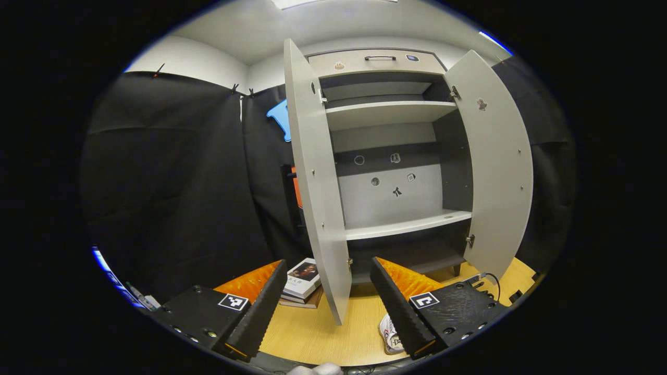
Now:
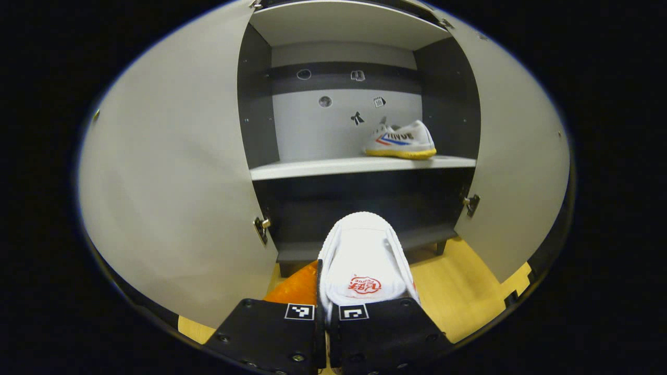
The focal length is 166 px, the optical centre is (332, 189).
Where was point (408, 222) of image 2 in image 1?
[434, 256]
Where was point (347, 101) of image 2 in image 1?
[389, 179]
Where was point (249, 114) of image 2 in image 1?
hidden
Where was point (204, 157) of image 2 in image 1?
[338, 232]
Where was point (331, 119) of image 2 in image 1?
[380, 194]
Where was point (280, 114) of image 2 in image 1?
[345, 192]
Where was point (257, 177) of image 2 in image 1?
[347, 239]
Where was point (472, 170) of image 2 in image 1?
[469, 219]
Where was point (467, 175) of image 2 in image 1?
[467, 223]
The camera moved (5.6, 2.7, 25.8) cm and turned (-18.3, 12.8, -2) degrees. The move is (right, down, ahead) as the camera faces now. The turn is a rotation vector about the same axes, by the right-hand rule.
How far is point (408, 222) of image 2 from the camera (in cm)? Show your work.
Same point in image 1: (434, 256)
Lens distortion: too large to triangulate
Estimated depth ≈ 37.5 cm
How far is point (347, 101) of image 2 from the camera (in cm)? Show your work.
Same point in image 1: (389, 179)
Lens distortion: too large to triangulate
Estimated depth ≈ 41.9 cm
